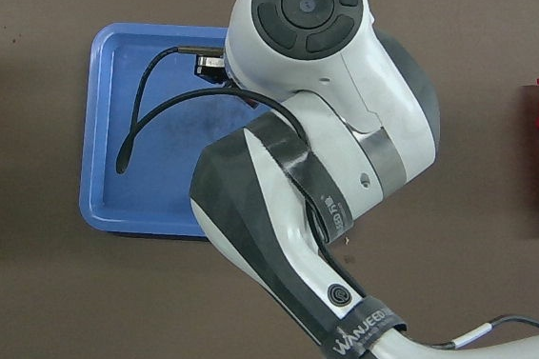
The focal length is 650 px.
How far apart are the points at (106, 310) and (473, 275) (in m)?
0.469
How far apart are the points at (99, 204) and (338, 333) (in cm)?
50.8
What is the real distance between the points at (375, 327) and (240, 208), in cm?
10.5
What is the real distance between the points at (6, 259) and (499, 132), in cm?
65.9
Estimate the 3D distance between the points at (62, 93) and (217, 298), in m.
0.332
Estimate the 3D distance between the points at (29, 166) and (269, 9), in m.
0.551
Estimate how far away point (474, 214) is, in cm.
84.1
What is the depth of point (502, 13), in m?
0.874
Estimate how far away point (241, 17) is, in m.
0.416
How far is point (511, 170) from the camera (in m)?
0.844
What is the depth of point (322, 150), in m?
0.419
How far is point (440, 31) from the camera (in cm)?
86.8
